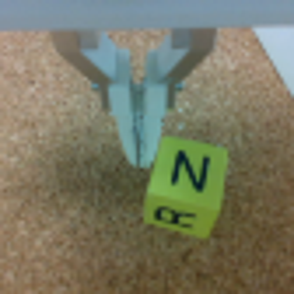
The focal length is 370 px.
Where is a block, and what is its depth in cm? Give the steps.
Location: (187, 190)
Edges: (176, 228), (199, 140)
Apparent span = √((199 - 176)² + (228 - 140)²) = 91 px
Actual span ≈ 4.5 cm
Depth = focal length · actual span / apparent span = 370 · 4.5 / 91 = 18.3 cm
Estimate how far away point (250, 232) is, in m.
0.193
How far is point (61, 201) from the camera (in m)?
0.198
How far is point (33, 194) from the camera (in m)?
0.199
